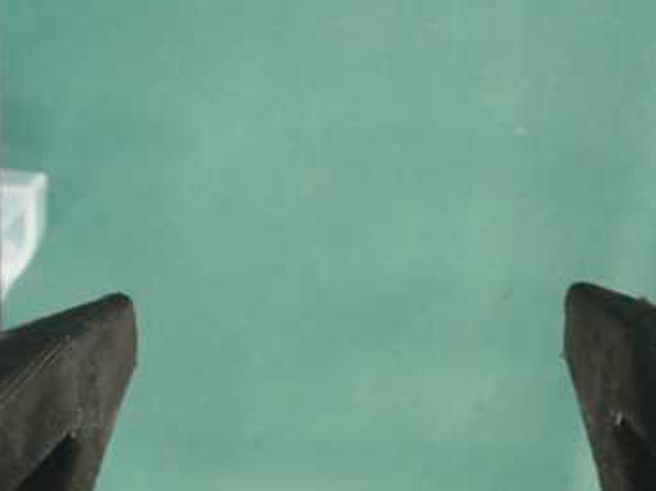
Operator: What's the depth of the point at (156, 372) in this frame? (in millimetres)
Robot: Estimated at 394 mm.
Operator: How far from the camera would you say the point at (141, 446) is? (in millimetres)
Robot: Approximately 404 mm.
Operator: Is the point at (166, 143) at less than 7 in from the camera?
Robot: nope
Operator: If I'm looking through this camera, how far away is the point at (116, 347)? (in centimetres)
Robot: The camera is 16.0 cm from the point at (116, 347).
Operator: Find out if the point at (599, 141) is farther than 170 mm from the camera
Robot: yep
